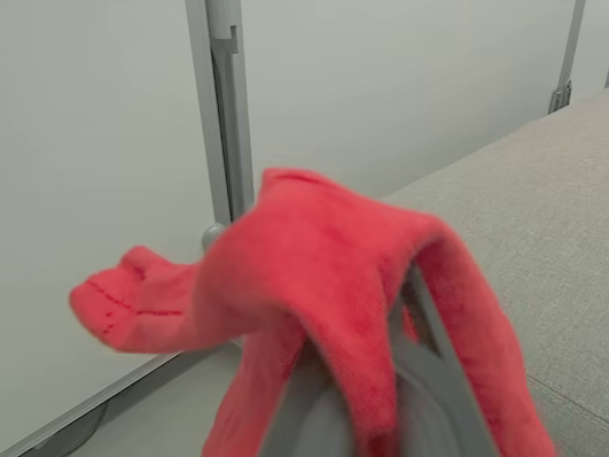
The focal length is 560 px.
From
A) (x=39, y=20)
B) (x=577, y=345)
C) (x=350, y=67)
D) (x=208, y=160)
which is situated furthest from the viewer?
(x=350, y=67)

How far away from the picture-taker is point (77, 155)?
638 mm

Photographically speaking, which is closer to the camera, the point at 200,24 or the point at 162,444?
the point at 200,24

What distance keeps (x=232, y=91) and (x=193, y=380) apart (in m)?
0.44

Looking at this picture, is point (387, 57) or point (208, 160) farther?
point (387, 57)

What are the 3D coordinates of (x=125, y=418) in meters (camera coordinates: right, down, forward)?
(-0.253, 0.273, 0.838)

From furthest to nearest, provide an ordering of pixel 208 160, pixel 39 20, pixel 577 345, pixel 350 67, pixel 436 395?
1. pixel 350 67
2. pixel 208 160
3. pixel 39 20
4. pixel 577 345
5. pixel 436 395

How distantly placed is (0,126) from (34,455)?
0.46m

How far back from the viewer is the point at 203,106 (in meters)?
0.73

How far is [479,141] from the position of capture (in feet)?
4.14

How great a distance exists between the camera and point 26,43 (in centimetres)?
56.4

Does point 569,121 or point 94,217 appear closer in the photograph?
point 94,217

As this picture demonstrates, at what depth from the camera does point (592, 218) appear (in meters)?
0.54

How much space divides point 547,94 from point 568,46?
0.450ft

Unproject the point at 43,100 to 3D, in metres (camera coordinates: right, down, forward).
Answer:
(-0.257, -0.127, 0.594)

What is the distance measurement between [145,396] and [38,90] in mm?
479

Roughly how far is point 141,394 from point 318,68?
55.4 centimetres

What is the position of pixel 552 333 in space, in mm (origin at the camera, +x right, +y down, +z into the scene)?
(199, 85, 424)

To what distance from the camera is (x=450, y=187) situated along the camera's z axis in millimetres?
642

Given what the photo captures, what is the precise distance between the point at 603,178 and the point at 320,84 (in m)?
0.43

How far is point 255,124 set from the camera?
794mm

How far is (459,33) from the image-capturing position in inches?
40.81

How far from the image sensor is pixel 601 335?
41.0 centimetres
